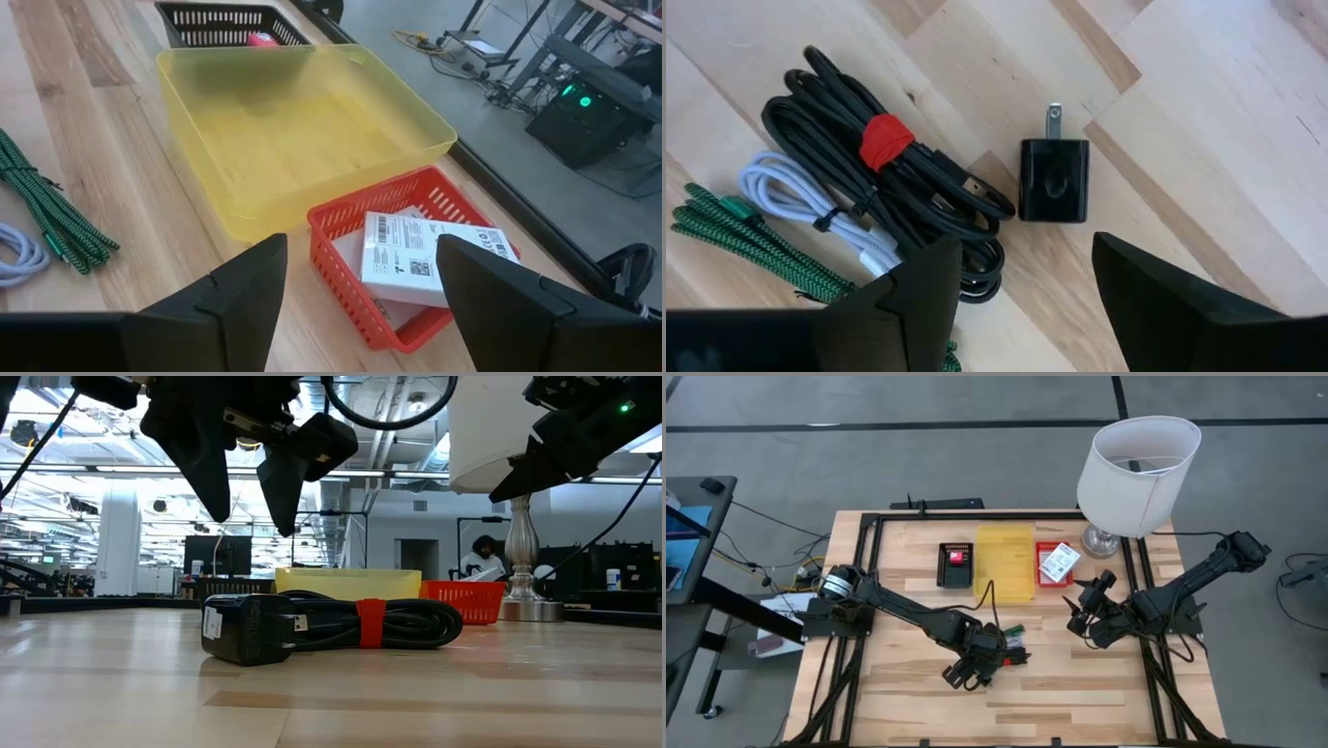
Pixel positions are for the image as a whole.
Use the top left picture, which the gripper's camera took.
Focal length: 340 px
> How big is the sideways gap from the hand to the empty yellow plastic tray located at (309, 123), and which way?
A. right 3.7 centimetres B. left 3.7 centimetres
B
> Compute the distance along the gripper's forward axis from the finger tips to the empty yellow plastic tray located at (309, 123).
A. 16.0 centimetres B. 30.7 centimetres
B
